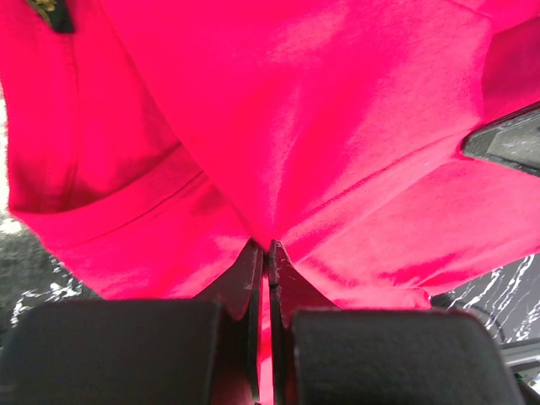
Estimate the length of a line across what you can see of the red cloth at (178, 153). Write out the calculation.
Real size ≈ 23.1 cm
Endpoints: (8, 153), (459, 153)
Size in pixels = 459 - 8 = 451 px
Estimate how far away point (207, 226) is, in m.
0.176
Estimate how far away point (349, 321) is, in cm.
3.9
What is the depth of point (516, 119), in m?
0.176
